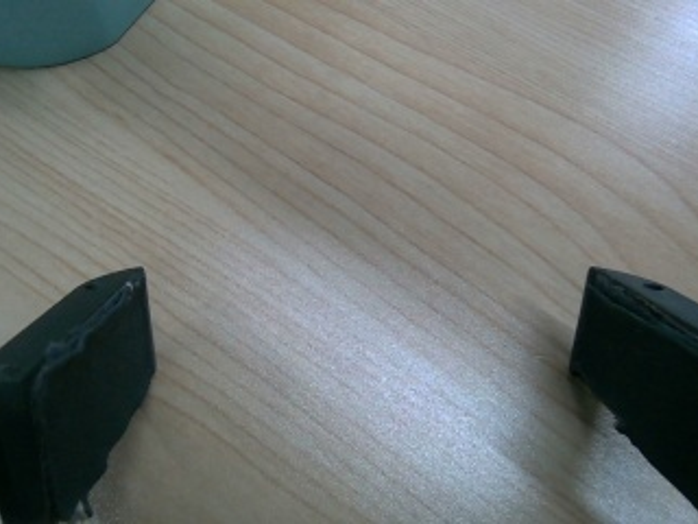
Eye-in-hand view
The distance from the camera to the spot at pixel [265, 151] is 125 millimetres.
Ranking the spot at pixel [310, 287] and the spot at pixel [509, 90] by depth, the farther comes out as the spot at pixel [509, 90].
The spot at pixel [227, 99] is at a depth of 134 millimetres.
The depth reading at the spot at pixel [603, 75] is 144 millimetres.
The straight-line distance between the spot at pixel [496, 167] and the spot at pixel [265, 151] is 61 millimetres.
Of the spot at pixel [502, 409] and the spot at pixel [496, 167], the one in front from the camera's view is the spot at pixel [502, 409].
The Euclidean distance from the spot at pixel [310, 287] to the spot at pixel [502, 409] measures 48 millimetres.
